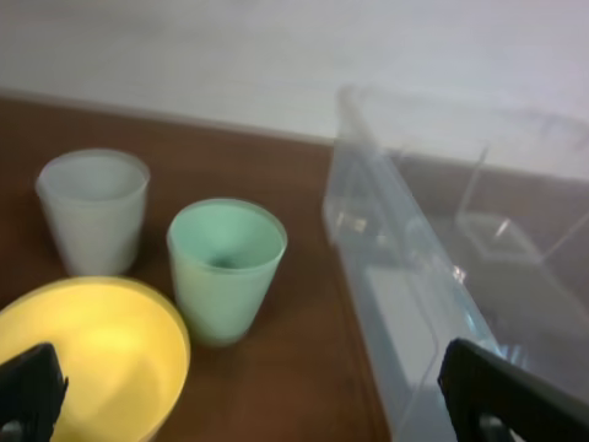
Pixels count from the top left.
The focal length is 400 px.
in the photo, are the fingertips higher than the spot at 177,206 No.
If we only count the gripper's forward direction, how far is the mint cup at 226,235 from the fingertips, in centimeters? Approx. 20.4 centimeters.
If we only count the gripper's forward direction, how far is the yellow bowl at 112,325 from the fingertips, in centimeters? Approx. 14.4 centimeters.
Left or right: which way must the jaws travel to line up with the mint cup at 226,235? The answer is left.
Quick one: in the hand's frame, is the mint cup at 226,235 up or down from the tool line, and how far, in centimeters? In the tool frame, the vertical correction needed to align with the mint cup at 226,235 is 7.4 centimeters down.
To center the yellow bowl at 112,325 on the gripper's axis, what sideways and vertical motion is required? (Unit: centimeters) In the tool frame, pointing the fingers straight at the yellow bowl at 112,325 calls for a shift of 9.9 centimeters left and 11.3 centimeters down.
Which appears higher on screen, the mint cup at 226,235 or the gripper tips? The mint cup at 226,235 is higher in the photo.
